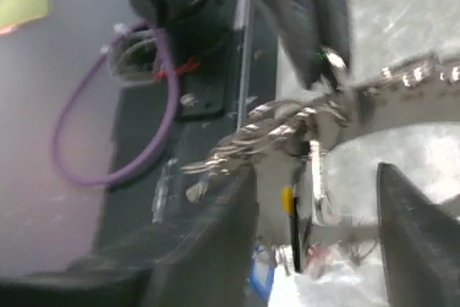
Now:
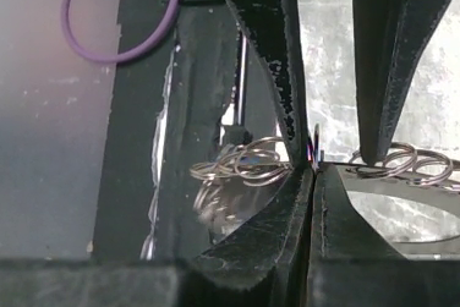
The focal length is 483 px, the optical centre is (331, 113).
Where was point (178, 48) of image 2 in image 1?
[170, 162]
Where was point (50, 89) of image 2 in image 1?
[35, 209]
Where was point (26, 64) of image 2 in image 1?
[12, 184]
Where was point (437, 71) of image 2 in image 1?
[430, 173]
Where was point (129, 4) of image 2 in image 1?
[123, 122]
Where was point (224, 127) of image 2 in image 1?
hidden
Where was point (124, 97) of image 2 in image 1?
[112, 213]
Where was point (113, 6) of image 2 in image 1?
[107, 125]
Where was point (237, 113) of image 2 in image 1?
hidden
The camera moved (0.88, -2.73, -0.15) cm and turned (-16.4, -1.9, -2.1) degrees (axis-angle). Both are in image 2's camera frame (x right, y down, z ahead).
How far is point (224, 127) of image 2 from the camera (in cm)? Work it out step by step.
In image 1: hidden, so can't triangulate
Depth ≈ 42.6 cm
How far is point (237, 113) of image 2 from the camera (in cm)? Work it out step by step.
In image 1: hidden, so can't triangulate
Depth ≈ 43.0 cm
